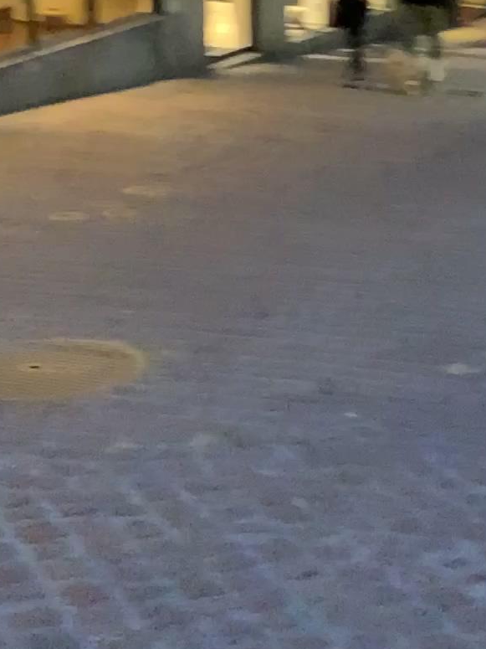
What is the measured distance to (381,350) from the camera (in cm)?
420

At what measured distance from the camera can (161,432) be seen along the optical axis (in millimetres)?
3580

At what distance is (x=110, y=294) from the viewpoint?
4.99 m

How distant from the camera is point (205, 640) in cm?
254

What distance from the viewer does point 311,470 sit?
3307 millimetres

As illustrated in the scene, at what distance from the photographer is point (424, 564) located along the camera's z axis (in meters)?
2.82

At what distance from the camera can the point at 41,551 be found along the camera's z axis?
9.52 ft

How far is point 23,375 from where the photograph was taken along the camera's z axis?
409 centimetres
